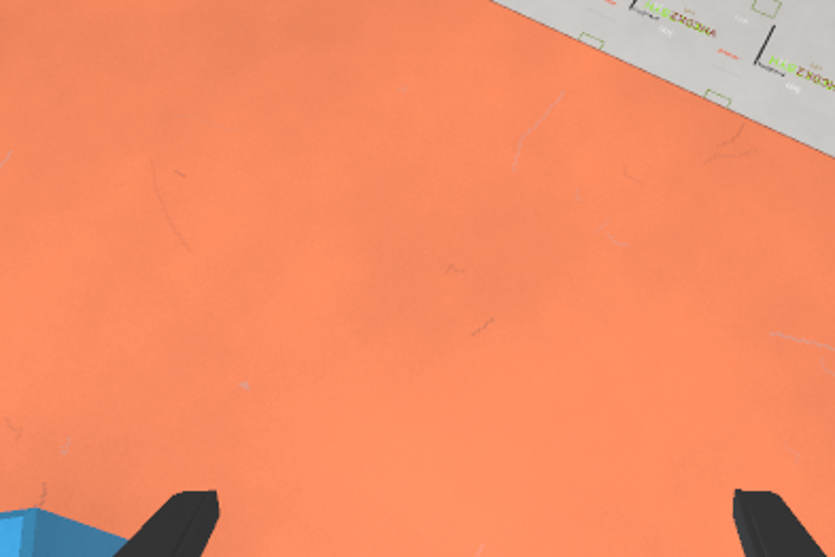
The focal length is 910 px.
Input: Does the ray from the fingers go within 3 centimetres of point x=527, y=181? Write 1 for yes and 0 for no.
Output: 1
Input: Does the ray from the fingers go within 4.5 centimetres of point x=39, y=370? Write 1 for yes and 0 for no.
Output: 0
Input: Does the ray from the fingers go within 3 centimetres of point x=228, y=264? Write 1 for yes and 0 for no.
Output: 0
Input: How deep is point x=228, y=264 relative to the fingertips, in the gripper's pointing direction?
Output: Point x=228, y=264 is 9.1 centimetres ahead.
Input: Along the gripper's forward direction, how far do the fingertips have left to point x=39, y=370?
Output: 6.9 centimetres or so.
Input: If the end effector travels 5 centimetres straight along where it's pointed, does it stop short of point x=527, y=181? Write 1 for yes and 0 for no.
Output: 1
